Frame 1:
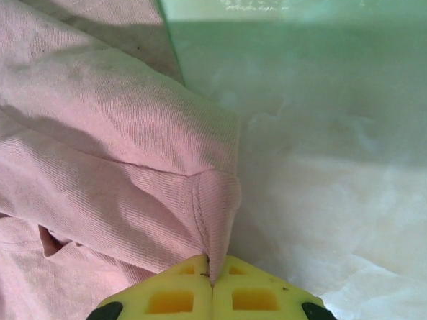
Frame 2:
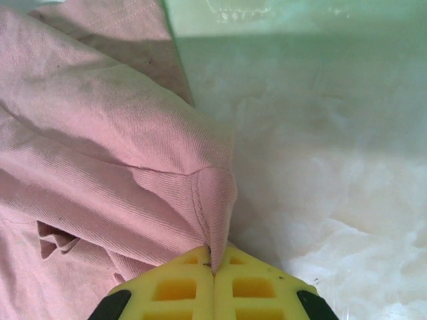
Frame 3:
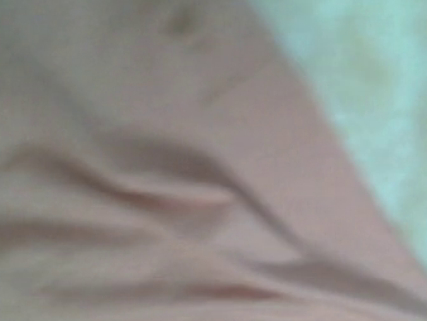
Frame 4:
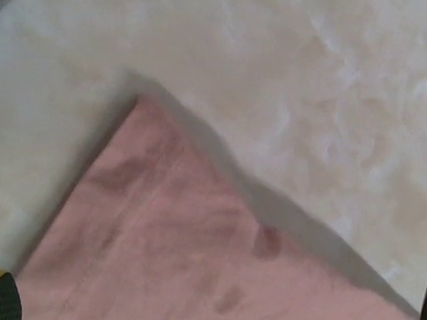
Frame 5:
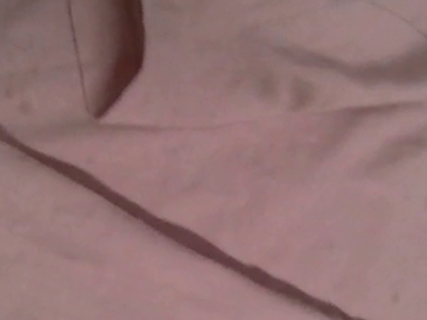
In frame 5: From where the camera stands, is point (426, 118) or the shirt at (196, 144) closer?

The shirt at (196, 144)

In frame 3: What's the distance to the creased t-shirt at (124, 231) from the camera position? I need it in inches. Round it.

Approx. 8 inches

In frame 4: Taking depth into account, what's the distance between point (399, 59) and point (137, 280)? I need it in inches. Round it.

Approx. 7 inches

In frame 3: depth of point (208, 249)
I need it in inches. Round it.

Approx. 9 inches

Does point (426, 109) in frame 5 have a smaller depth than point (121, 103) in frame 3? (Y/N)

N

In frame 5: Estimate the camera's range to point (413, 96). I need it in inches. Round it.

Approx. 9 inches

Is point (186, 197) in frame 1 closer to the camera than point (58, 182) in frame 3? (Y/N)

Y

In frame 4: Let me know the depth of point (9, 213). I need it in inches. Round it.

Approx. 6 inches

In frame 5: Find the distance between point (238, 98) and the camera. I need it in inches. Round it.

Approx. 8 inches

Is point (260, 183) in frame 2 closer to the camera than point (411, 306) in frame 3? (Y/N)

Y

